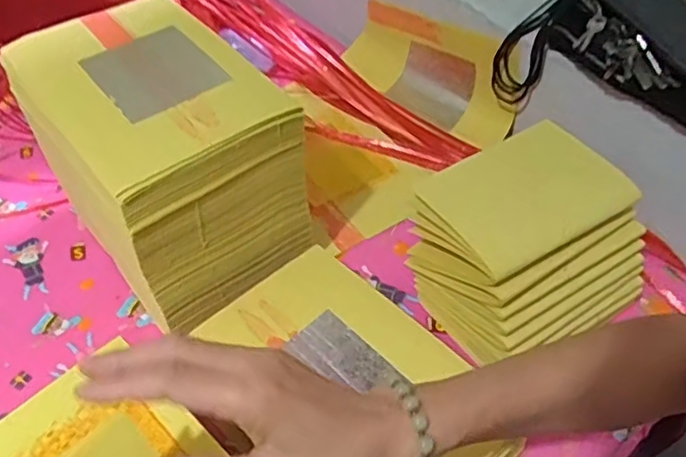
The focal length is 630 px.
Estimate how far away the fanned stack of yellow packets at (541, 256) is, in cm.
54.8
